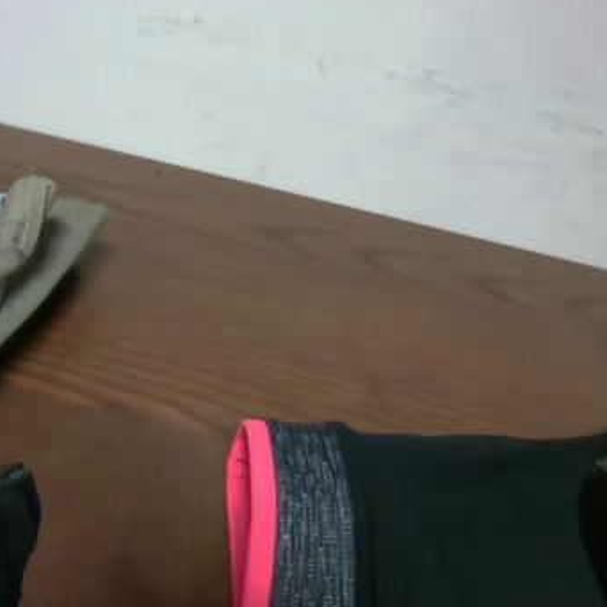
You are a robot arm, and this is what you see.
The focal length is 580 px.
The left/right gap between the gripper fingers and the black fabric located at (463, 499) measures 3.2 inches right.
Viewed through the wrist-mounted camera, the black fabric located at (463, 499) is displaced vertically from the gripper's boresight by 6.6 inches down.
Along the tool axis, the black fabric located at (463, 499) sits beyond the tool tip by 6.3 inches.
